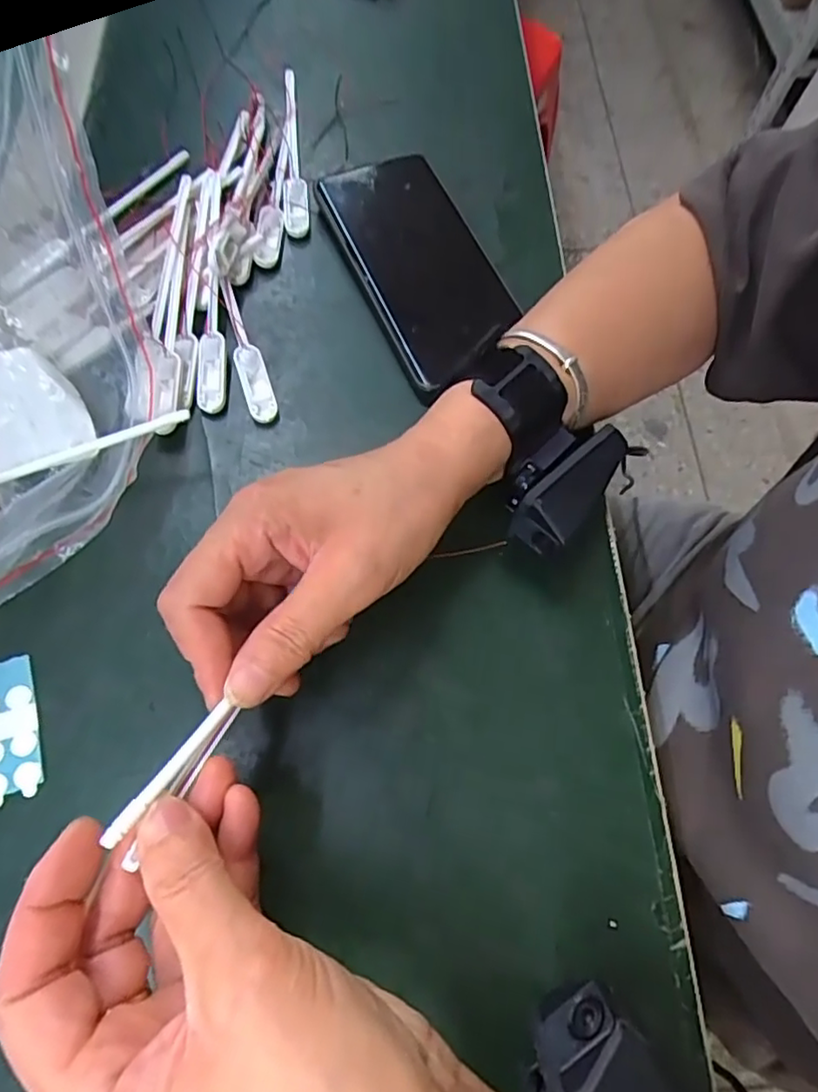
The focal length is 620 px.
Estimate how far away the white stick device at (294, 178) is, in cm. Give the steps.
Opposite edges: (287, 69), (297, 240)
Real size across the view: about 11.0 cm
Size in pixels = sqrt((297 - 287)^2 + (240 - 69)^2) = 171 px
Depth = focal length * real size / size in pixels = 620 * 11.0 / 171 = 39.9 cm
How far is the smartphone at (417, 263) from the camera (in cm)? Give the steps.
Opposite edges: (363, 166), (472, 374)
Real size across the view: about 13.5 cm
Size in pixels = sqrt((472 - 363)^2 + (374 - 166)^2) = 235 px
Depth = focal length * real size / size in pixels = 620 * 13.5 / 235 = 35.6 cm
